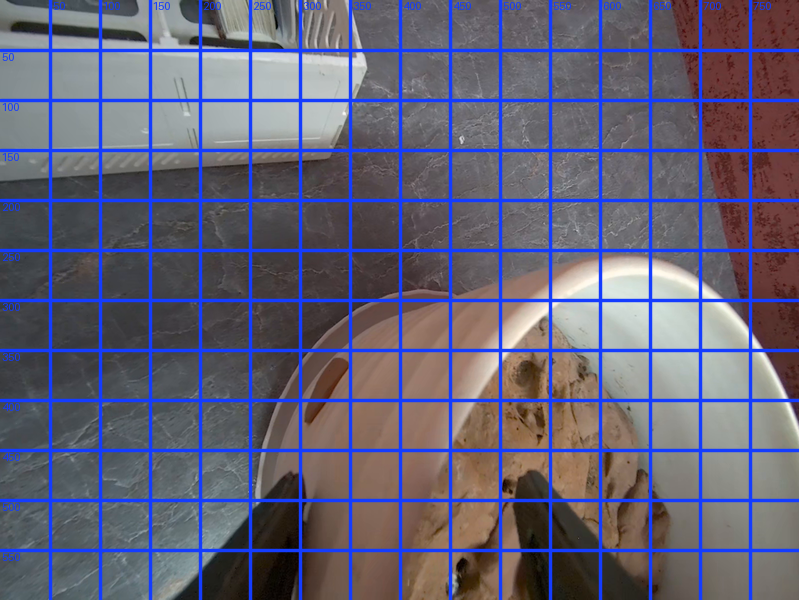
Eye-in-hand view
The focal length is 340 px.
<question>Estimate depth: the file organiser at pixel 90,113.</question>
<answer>Approx. 144 mm.</answer>
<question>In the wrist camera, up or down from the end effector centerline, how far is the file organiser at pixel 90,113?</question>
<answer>Up 89 mm.</answer>
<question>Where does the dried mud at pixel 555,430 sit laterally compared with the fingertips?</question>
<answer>Right 68 mm.</answer>
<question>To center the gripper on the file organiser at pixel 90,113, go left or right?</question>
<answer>Left.</answer>
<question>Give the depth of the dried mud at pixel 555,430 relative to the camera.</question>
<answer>Approx. 158 mm.</answer>
